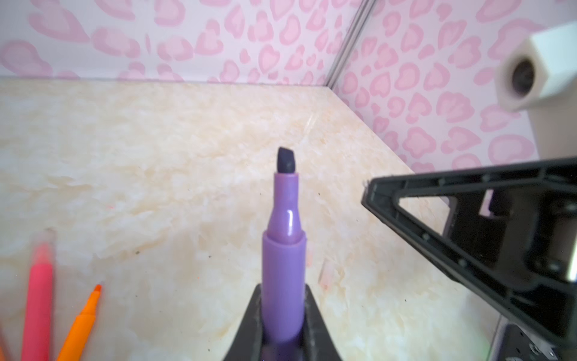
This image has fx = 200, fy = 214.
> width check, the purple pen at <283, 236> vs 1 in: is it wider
No
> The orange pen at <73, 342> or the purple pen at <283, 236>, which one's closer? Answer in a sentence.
Between the purple pen at <283, 236> and the orange pen at <73, 342>, the one closer to the camera is the purple pen.
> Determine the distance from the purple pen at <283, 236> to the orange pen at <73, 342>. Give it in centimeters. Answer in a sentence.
As the crow flies, the purple pen at <283, 236> to the orange pen at <73, 342> is 24.4 cm.
